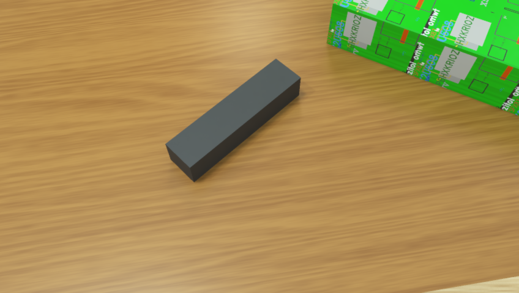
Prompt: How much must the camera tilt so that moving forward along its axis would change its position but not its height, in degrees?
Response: 60 deg

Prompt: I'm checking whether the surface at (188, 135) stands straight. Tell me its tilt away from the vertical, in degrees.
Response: 90 deg

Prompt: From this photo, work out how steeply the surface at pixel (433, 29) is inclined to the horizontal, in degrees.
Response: 0 deg

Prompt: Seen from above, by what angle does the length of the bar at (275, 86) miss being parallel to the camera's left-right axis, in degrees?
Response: 44 deg

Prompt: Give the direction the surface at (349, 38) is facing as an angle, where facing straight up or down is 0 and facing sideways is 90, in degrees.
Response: 90 deg

